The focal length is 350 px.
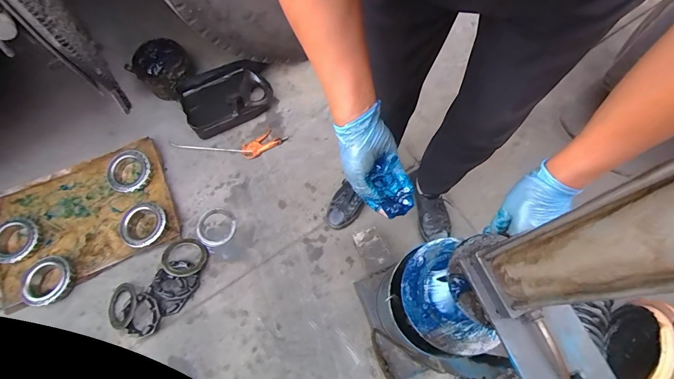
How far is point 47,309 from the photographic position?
989 mm

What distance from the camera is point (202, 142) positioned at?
1.19 m

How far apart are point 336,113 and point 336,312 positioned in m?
0.70

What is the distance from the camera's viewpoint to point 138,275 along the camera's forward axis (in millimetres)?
1027

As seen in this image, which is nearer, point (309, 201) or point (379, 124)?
point (379, 124)

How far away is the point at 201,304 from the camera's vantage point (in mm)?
1005

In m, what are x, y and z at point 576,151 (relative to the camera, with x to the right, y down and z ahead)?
(0.283, -0.044, 0.411)

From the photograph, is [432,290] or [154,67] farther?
[154,67]

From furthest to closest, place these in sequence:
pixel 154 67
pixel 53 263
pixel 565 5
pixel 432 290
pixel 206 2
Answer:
1. pixel 154 67
2. pixel 53 263
3. pixel 206 2
4. pixel 432 290
5. pixel 565 5

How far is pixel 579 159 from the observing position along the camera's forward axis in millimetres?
408

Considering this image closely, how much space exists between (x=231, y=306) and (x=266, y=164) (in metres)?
0.45

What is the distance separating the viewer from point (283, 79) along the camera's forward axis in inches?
50.58

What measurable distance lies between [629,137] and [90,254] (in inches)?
50.83

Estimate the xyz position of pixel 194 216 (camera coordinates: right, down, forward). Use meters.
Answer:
(-0.448, 0.086, 1.090)

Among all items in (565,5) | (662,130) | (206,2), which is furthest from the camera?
(206,2)

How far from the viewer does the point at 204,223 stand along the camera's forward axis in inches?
42.51

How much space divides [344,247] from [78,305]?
0.79 meters

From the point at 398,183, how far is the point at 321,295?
0.60 meters

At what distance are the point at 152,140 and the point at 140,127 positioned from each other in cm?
7.0

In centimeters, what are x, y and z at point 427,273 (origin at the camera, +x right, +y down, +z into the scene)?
(15.4, 14.3, 59.2)

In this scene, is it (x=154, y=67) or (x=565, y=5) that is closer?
(x=565, y=5)

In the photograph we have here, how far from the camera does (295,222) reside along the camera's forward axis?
1090 mm

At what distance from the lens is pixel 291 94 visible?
1251 mm
